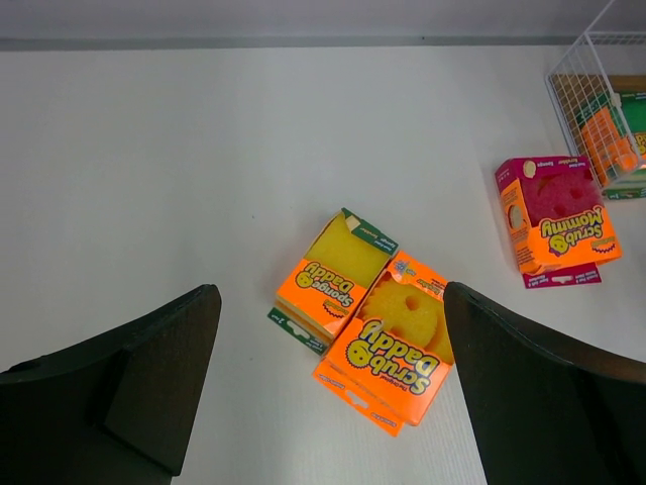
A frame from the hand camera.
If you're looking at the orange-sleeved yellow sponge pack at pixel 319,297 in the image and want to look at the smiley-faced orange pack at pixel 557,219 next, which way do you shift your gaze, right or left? Right
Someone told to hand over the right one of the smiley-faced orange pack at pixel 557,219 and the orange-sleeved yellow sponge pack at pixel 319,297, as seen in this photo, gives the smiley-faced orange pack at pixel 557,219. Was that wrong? No
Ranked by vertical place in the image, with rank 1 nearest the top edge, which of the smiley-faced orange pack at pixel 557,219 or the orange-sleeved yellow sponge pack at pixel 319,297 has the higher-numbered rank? The orange-sleeved yellow sponge pack
